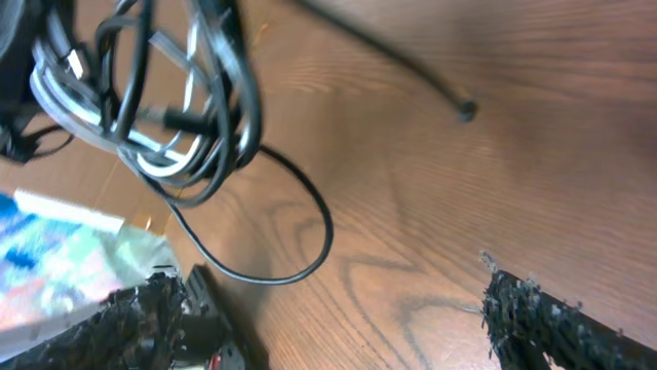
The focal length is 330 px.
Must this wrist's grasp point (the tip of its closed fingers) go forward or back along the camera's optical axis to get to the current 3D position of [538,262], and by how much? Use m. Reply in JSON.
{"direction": "forward", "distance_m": 0.148}

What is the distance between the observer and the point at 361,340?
0.330 m

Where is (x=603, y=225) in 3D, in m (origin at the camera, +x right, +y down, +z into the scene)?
(0.188, 0.029, 0.223)

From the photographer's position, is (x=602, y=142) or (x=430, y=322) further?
(x=430, y=322)

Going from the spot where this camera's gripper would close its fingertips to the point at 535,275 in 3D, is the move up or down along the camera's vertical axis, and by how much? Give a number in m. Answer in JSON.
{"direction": "down", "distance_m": 0.033}

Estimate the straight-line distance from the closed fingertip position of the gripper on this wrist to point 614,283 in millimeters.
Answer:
218

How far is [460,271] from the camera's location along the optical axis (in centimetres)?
28.3

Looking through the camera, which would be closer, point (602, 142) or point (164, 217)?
point (602, 142)

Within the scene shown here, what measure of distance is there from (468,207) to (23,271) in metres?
1.024

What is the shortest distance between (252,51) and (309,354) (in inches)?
32.77

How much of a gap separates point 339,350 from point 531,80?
321 millimetres

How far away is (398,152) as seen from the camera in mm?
387

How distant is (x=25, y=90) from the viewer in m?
0.188

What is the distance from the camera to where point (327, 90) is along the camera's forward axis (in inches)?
21.93

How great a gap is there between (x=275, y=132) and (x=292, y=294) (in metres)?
0.326

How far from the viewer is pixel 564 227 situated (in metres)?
0.239

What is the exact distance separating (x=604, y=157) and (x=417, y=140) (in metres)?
0.170

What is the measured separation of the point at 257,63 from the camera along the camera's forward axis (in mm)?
882

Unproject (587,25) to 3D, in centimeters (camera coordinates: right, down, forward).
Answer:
(22.3, -13.4, 28.0)

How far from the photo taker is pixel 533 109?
289 mm

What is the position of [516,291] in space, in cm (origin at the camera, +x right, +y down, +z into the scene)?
(4.6, 2.6, 8.0)

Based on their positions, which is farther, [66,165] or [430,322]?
[66,165]

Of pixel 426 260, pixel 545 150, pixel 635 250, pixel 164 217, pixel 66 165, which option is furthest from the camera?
pixel 164 217

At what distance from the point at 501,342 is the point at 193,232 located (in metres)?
0.766

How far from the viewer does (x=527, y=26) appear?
322 mm

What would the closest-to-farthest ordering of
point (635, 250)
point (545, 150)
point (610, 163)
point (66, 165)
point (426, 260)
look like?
point (635, 250)
point (610, 163)
point (545, 150)
point (426, 260)
point (66, 165)

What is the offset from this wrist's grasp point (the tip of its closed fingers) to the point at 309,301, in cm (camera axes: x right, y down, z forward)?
(-1.9, 10.9, 31.1)
